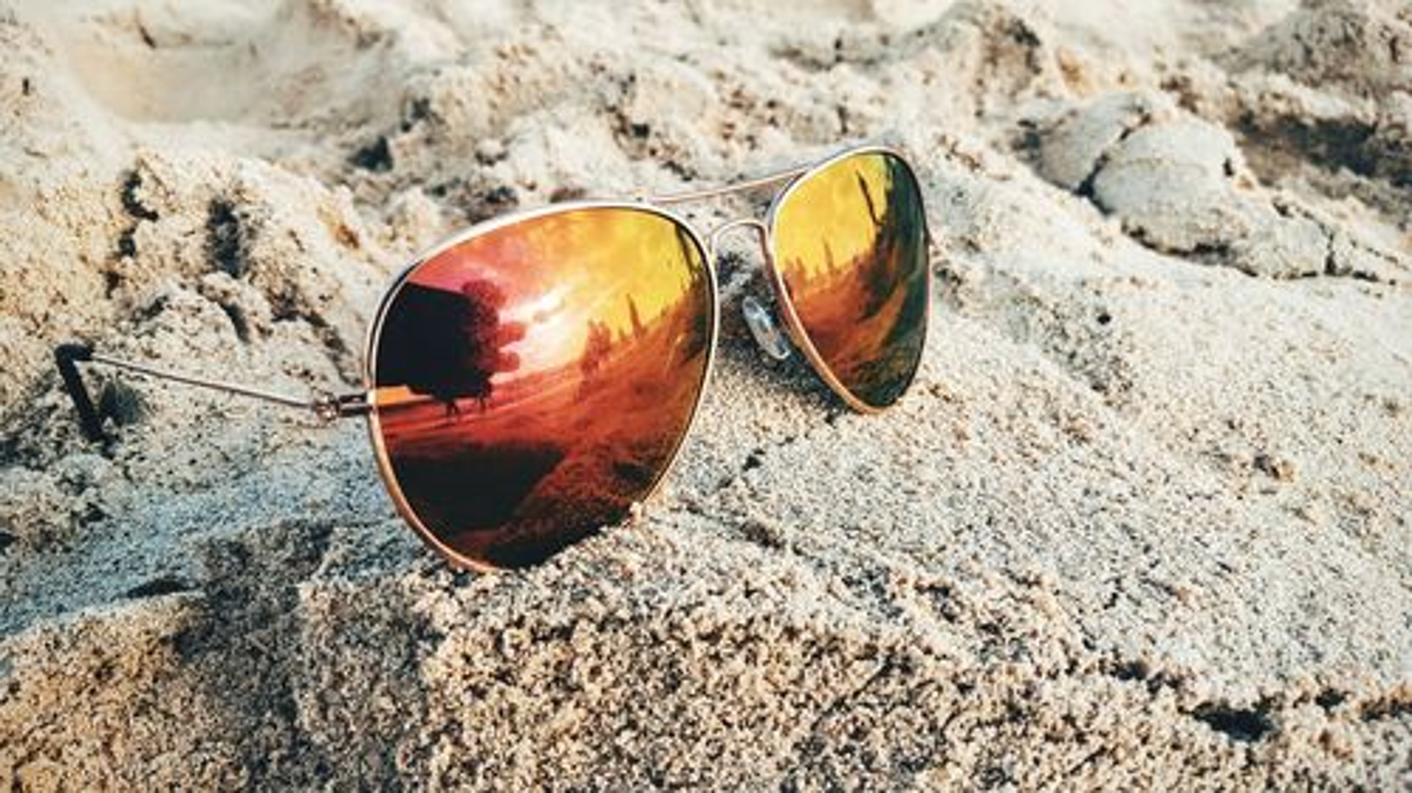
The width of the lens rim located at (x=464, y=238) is 6.2 cm.
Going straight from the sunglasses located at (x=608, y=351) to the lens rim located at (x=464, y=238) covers 4.2 cm.
